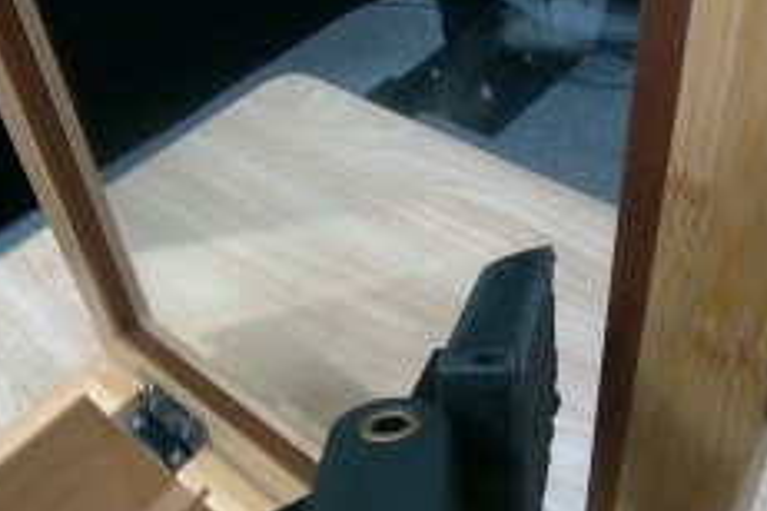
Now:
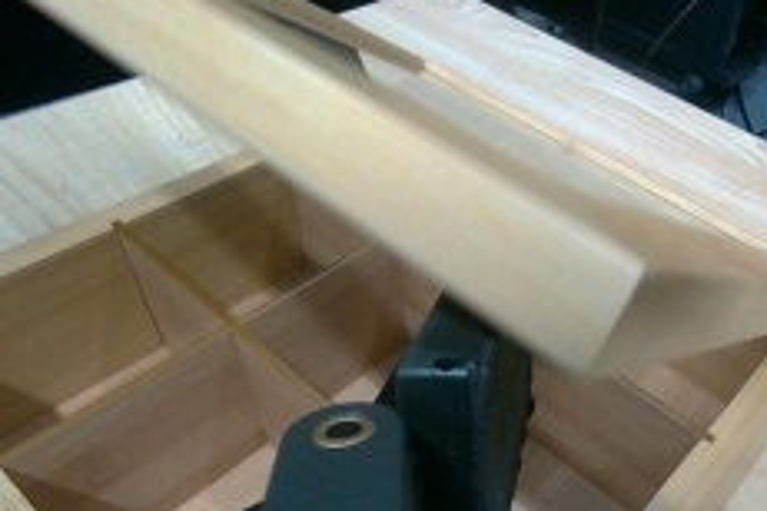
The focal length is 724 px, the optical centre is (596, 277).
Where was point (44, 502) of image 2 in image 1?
out of view
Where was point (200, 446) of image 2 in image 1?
out of view
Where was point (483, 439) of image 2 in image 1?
on the gripper
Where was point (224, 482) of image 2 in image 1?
out of view
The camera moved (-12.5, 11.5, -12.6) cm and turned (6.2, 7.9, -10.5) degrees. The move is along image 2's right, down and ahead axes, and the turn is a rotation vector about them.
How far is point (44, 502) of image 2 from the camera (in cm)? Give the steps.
In image 1: out of view, so can't triangulate
Depth by eye ≈ 20.3 cm
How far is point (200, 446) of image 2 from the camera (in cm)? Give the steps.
In image 1: out of view, so can't triangulate
Depth by eye ≈ 24.4 cm
